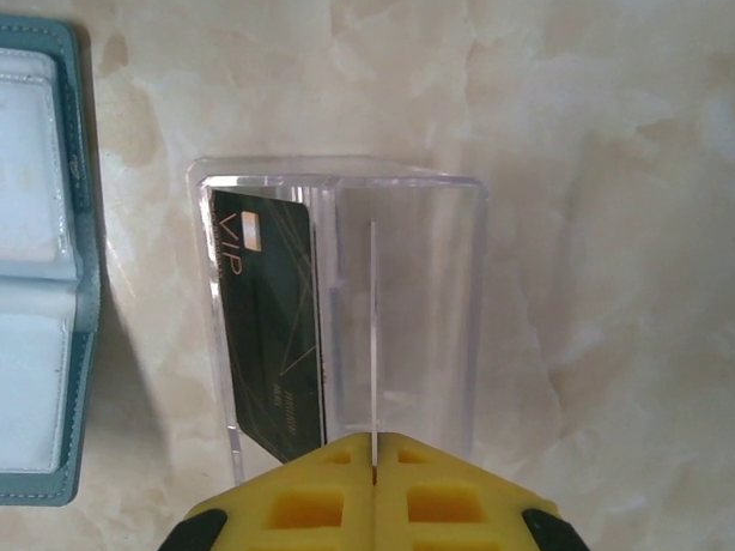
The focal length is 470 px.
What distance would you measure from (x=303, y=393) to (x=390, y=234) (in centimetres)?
6.3

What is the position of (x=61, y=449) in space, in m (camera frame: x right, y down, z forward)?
(-0.102, 0.058, 0.155)

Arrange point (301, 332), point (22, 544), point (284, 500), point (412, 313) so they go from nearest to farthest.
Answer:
point (284, 500) < point (301, 332) < point (412, 313) < point (22, 544)

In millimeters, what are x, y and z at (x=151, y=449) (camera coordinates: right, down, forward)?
(-87, 70, 189)

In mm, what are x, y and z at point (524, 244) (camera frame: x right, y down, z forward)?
(57, -11, 169)

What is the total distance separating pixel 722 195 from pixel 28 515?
0.987ft

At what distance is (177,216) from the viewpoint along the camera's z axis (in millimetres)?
162

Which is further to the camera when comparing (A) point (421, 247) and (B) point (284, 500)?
(A) point (421, 247)

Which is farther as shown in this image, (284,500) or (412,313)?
(412,313)

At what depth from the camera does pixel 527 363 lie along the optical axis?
0.183 metres

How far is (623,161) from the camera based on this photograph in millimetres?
161

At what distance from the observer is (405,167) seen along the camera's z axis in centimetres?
15.9

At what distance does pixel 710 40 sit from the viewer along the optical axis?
15.1 centimetres

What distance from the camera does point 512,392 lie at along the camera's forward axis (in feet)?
0.612

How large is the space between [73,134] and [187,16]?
2.04 inches

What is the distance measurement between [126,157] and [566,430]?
0.196 metres

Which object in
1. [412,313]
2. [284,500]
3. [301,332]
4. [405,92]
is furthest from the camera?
[412,313]

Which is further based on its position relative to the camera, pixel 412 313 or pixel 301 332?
pixel 412 313

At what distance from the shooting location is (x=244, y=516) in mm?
62

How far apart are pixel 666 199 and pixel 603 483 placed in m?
0.123

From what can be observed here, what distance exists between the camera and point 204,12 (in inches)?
5.68

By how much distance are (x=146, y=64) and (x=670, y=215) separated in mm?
185

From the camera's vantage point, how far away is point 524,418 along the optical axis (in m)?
0.190
